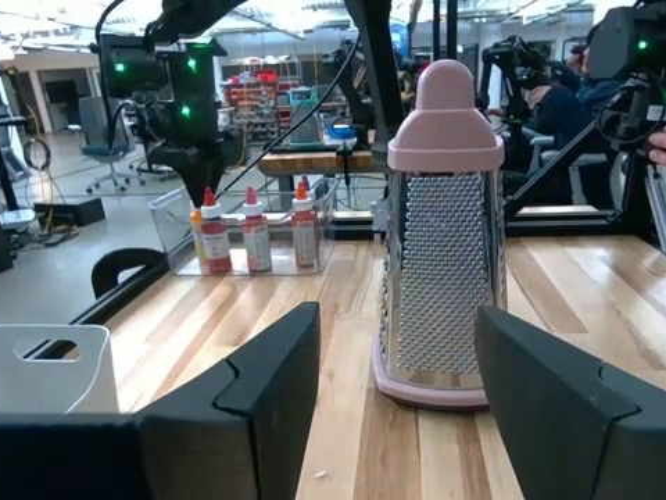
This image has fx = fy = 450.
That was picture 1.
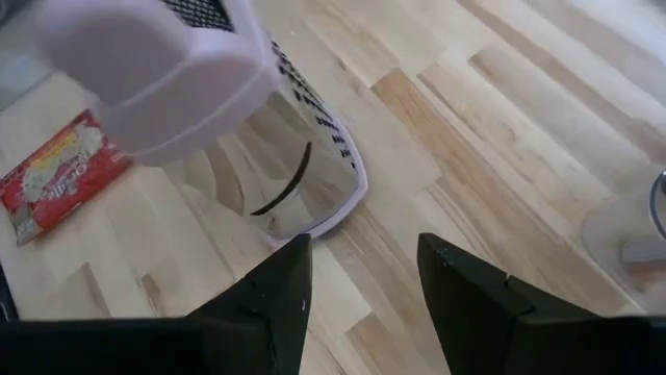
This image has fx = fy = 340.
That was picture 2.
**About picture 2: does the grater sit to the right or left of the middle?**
left

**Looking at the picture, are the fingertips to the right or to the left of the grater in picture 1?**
left

